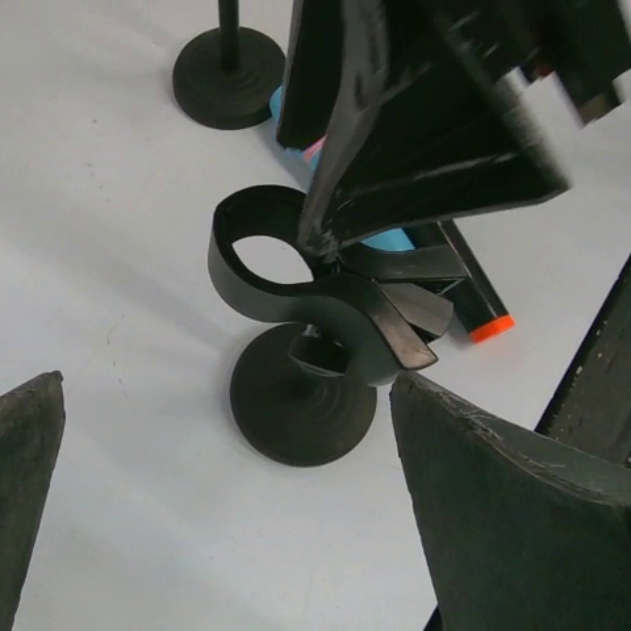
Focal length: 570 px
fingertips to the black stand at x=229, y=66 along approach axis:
42 cm
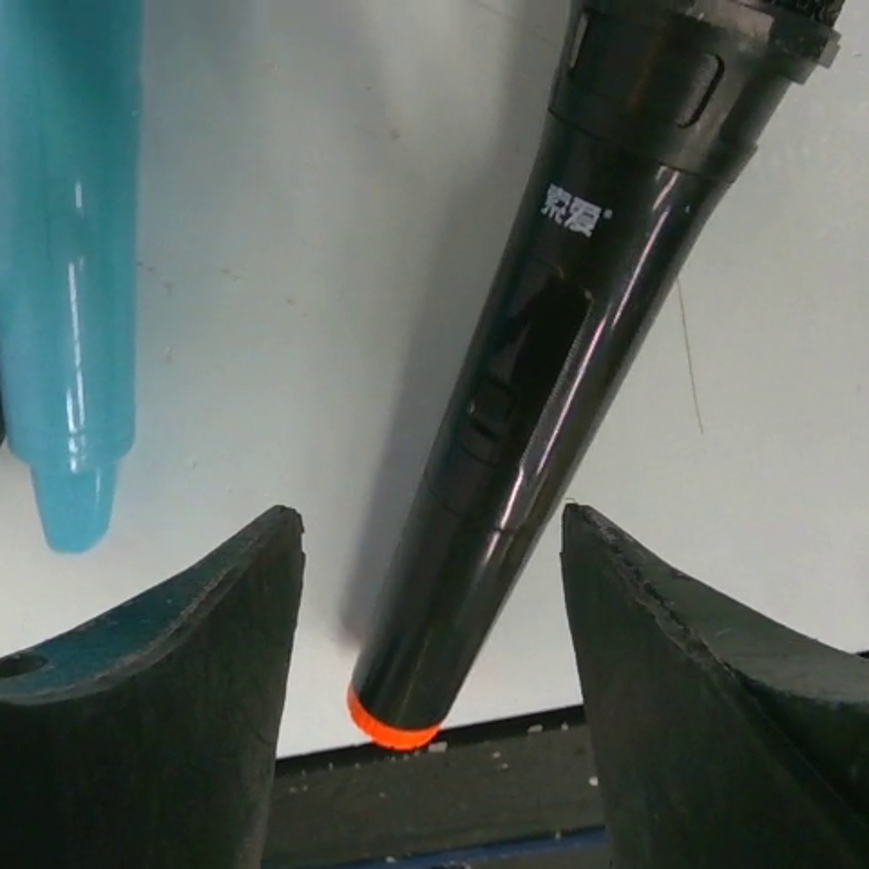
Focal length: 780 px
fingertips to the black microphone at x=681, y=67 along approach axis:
5 cm
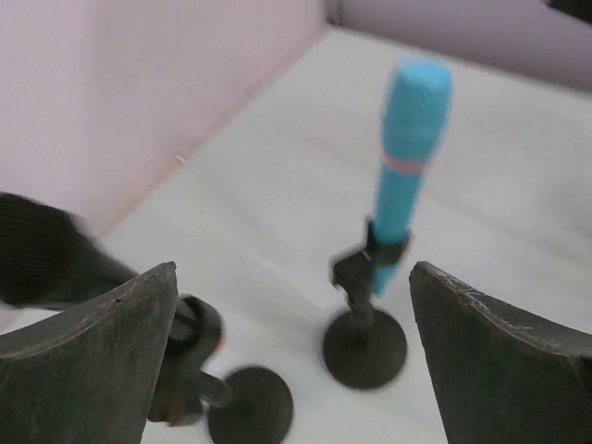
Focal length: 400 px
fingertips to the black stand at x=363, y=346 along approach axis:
13 cm
